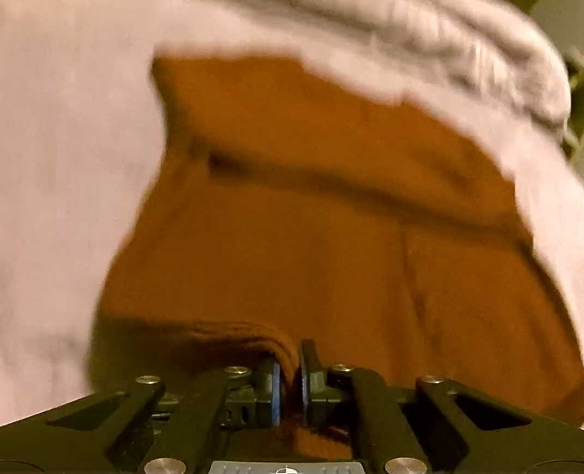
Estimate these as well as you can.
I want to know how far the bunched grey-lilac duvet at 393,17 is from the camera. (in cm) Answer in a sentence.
The range from the camera to the bunched grey-lilac duvet at 393,17 is 64.0 centimetres.
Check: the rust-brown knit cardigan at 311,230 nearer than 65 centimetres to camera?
Yep.
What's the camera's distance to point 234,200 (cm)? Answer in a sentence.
Relative to the camera, point 234,200 sits at a depth of 31.0 centimetres.
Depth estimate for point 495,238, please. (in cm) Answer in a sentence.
Measured from the camera, point 495,238 is 43.8 centimetres away.
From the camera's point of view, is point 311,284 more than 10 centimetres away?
Yep.
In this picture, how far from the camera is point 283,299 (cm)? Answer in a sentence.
The photo places point 283,299 at a depth of 27.4 centimetres.
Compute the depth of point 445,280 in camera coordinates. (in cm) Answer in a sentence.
Point 445,280 has a depth from the camera of 35.1 centimetres.
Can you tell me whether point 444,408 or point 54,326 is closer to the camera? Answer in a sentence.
The nearer to the camera, of point 444,408 and point 54,326, is point 444,408.
